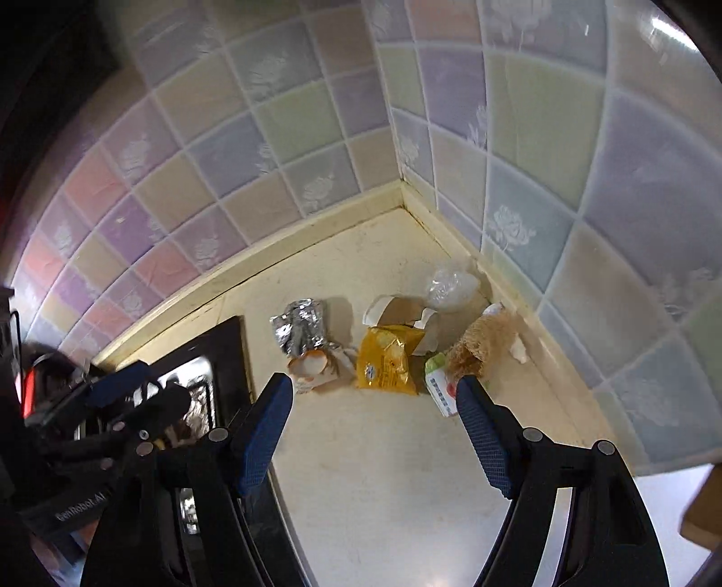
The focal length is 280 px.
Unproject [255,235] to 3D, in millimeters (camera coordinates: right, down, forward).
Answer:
(-178, -116, 397)

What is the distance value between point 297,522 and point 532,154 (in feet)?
1.30

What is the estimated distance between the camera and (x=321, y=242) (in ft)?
1.32

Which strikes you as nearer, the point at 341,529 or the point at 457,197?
the point at 341,529

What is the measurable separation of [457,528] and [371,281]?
29.7 cm

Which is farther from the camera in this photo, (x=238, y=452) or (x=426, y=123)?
(x=426, y=123)

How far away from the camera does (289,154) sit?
1.068 ft

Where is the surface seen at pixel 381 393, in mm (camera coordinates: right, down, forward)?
(12, 85, 276)

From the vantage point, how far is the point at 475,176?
0.23 meters

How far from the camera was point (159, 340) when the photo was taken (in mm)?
390

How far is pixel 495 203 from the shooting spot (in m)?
0.23

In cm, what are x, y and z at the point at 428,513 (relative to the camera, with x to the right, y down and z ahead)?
(5.6, 19.2, 20.7)

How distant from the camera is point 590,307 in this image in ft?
0.55

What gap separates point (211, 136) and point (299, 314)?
25.9 cm

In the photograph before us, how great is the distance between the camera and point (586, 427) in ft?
0.66

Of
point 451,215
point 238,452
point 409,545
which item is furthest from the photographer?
point 451,215

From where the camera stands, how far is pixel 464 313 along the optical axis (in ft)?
1.00

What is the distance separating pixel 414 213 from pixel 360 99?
0.19m

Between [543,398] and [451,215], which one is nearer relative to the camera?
[543,398]

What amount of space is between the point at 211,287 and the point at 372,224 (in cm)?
28.1

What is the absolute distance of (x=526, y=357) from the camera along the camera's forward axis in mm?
257

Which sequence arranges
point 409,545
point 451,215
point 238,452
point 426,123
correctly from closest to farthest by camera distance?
1. point 238,452
2. point 409,545
3. point 426,123
4. point 451,215

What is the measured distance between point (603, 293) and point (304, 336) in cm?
29.1
